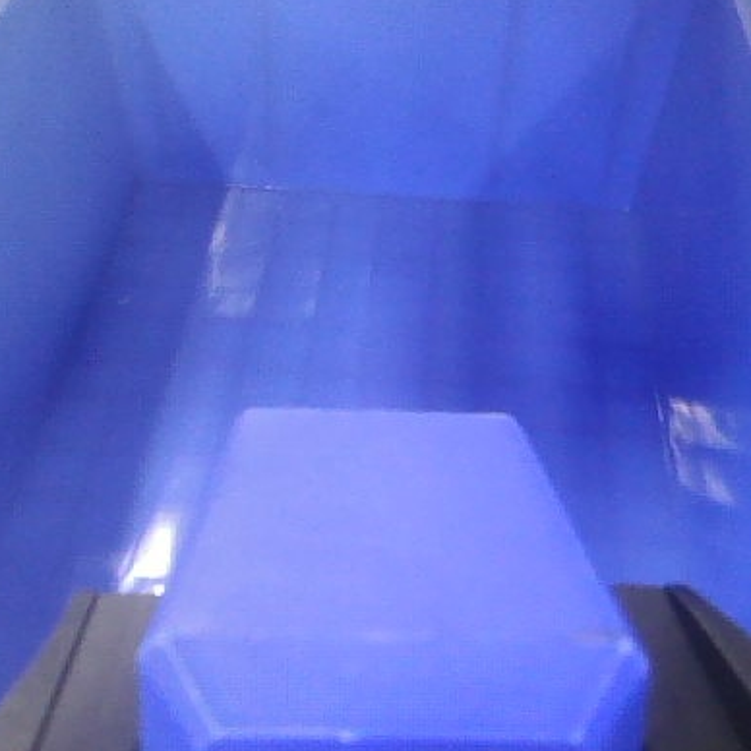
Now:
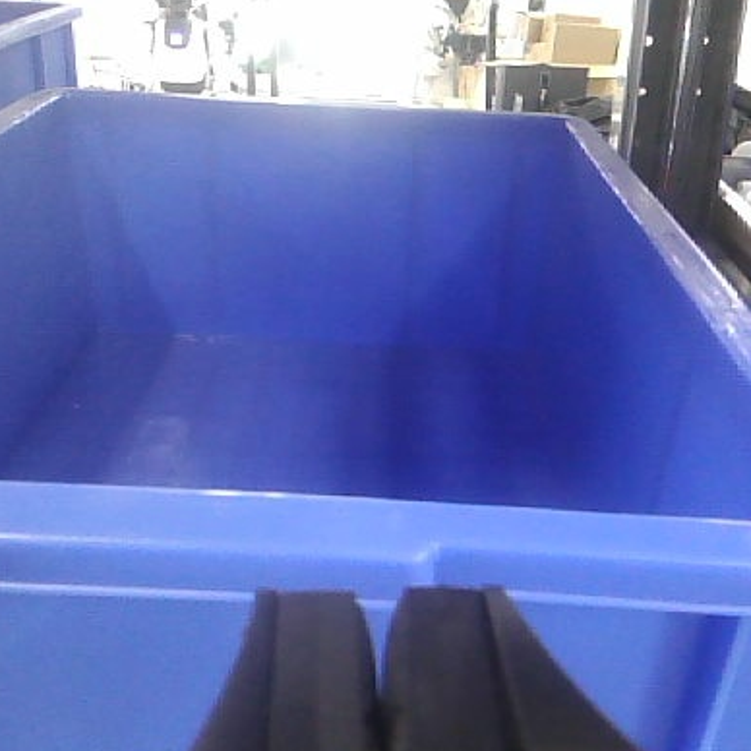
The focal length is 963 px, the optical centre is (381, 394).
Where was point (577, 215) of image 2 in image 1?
[723, 97]
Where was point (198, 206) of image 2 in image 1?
[248, 40]
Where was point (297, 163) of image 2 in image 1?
out of view
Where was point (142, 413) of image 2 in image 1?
[198, 311]
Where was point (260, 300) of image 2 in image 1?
[324, 148]
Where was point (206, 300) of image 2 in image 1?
[262, 148]
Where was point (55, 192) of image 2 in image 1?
[76, 44]
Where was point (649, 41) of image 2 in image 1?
out of view
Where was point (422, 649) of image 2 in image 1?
on the gripper
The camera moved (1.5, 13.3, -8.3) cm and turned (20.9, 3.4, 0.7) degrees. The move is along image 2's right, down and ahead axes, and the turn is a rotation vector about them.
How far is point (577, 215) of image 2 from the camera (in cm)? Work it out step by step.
Match in image 1: (723, 97)
Lens distortion: small
Corrected for the turn = (723, 97) rotated by (-20.9, -3.4, -0.7) degrees = (645, 456)
Parallax in y = 456 − 215 = 241 px
Pixels from centre = 456 − 394 = 62 px
Depth = (focal length × move down − pixels from centre × move ahead) / parallax = (963 × 13.3 − 62 × (-8.3)) / 241 = (12807.9 − (-514.6)) / 241 = 13322.5 / 241 = 55.3 cm
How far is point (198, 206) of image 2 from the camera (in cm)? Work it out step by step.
Match in image 1: (248, 40)
Lens distortion: small
Corrected for the turn = (248, 40) rotated by (-20.9, -3.4, -0.7) degrees = (197, 406)
Parallax in y = 406 − 206 = 200 px
Pixels from centre = 406 − 394 = 12 px
Depth = (focal length × move down − pixels from centre × move ahead) / parallax = (963 × 13.3 − 12 × (-8.3)) / 200 = (12807.9 − (-99.6)) / 200 = 12907.5 / 200 = 64.5 cm
